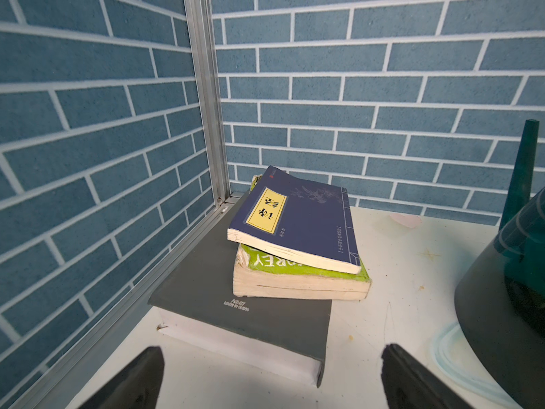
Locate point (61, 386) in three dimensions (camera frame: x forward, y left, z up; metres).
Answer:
(0.206, 0.201, -0.161)

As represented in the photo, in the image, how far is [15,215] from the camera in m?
0.21

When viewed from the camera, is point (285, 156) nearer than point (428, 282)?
No

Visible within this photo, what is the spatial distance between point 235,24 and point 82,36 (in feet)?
0.80

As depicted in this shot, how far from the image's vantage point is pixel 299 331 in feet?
0.63

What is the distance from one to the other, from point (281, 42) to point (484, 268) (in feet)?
1.37

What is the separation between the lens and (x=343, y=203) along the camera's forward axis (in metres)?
0.32

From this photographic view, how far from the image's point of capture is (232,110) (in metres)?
0.49

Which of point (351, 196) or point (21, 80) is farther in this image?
point (351, 196)

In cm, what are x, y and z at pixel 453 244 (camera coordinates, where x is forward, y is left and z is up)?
(34.9, -27.9, -5.9)

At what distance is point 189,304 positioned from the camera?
0.21 metres

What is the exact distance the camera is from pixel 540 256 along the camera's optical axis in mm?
179

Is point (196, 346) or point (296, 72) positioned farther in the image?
point (296, 72)

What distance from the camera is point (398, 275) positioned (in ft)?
0.97

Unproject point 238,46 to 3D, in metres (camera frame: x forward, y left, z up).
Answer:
(0.430, 0.062, 0.266)

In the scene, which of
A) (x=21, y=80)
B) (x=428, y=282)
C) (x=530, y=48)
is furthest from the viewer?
(x=530, y=48)

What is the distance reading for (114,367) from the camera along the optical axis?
8.04 inches

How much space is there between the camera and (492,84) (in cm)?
34.6

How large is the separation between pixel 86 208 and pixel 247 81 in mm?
335

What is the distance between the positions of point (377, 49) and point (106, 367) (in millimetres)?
516

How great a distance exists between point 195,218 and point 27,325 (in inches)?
11.29

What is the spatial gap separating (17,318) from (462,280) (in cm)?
48.5

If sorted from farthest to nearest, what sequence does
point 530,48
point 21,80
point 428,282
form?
point 530,48 > point 428,282 > point 21,80
